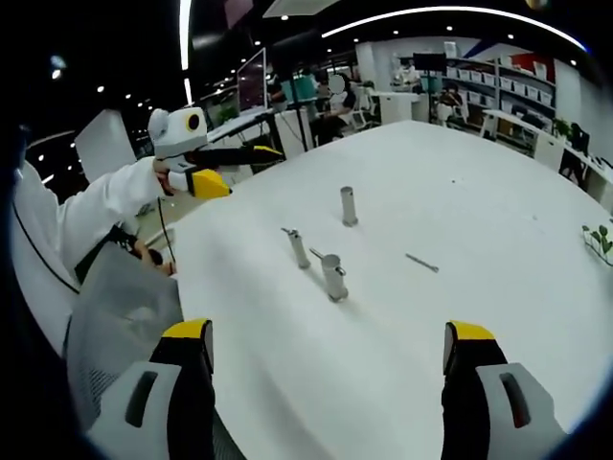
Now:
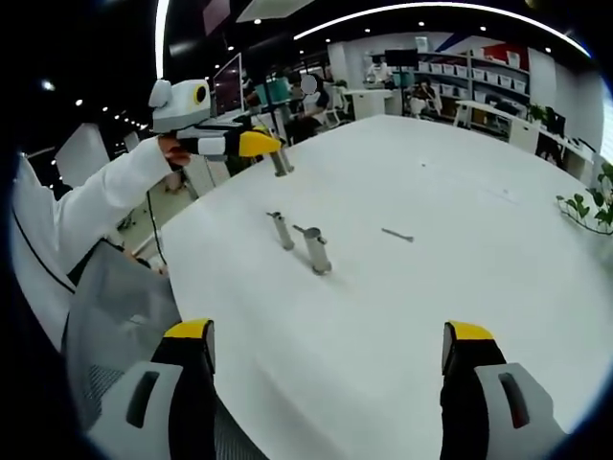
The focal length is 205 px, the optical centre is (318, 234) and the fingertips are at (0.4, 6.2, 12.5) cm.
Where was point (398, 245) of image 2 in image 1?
[422, 275]
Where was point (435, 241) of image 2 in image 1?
[460, 272]
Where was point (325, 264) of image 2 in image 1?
[341, 292]
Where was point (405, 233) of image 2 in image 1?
[430, 262]
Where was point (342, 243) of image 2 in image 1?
[362, 268]
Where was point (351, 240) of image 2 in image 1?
[372, 264]
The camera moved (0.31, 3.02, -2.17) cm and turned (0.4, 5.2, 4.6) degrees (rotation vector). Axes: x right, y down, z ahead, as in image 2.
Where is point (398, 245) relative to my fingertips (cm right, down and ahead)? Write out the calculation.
Same point in image 1: (422, 275)
Lens distortion: too large to triangulate
Depth by eye: about 27.2 cm
Right of the camera: about 11.3 cm
Down from the camera: about 1.5 cm
Offset = (right, down, depth) - fingertips = (11.3, 1.5, 27.2) - (0.4, 6.2, 12.5) = (10.9, -4.7, 14.7) cm
Between the fingers? no
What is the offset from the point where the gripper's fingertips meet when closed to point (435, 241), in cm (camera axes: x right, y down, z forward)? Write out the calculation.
Same point in image 1: (460, 272)
Lens distortion: too large to triangulate
Depth by eye: about 26.2 cm
Right of the camera: about 16.9 cm
Down from the camera: about 1.0 cm
Offset = (right, down, depth) - fingertips = (16.9, 1.0, 26.2) - (0.4, 6.2, 12.5) = (16.5, -5.2, 13.7) cm
Between the fingers? no
